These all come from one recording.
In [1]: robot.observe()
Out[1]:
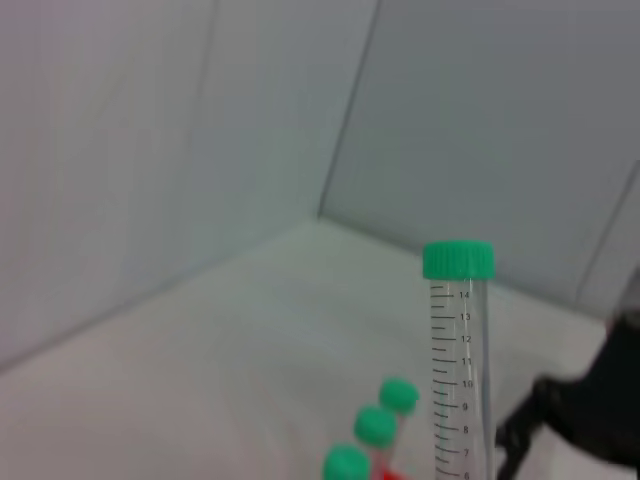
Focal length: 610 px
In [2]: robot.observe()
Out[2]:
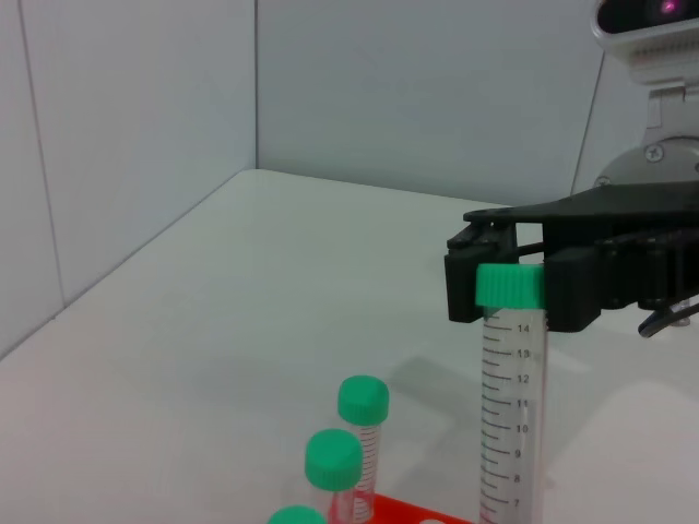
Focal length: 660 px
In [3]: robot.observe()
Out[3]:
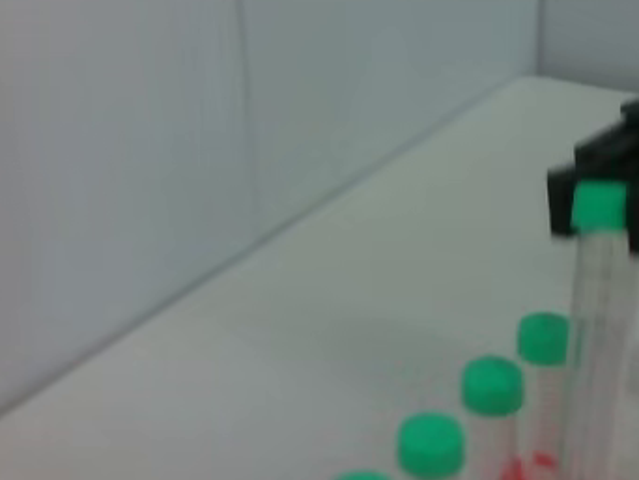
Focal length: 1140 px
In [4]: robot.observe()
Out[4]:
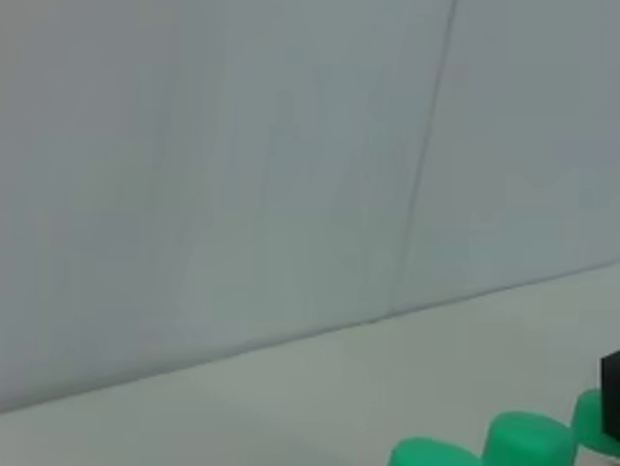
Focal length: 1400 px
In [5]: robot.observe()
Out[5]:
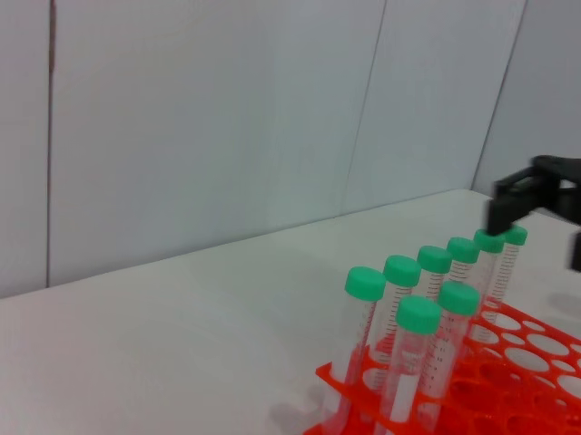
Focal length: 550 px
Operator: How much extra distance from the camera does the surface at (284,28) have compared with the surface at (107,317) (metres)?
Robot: Approx. 0.122 m.
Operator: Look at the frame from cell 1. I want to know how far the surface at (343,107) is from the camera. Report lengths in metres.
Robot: Approx. 0.844 m.
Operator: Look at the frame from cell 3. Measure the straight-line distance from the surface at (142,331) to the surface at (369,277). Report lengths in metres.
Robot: Approx. 0.136 m.
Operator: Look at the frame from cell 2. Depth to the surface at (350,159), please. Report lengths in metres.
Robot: Approx. 0.805 m.
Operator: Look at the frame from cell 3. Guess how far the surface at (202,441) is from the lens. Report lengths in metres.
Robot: Approx. 0.544 m.
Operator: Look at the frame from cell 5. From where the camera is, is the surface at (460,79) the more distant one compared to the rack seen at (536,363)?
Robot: Yep.
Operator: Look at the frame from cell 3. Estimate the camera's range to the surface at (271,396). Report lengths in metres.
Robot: Approx. 0.572 m.
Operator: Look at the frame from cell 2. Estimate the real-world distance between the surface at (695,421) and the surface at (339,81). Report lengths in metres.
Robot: Approx. 0.508 m.
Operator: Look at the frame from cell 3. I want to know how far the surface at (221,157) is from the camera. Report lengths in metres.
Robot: Approx. 0.662 m.
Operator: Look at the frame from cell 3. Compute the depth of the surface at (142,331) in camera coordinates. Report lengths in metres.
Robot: Approx. 0.631 m.
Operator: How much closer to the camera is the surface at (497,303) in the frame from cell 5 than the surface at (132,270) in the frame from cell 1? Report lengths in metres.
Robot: 0.099 m.
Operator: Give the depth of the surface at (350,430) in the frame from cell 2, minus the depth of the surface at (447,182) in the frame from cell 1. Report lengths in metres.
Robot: -0.575 m.
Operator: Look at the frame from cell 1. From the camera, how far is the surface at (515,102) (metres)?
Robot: Approx. 0.791 m.
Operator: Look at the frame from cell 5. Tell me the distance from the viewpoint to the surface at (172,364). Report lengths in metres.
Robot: Approx. 0.390 m.
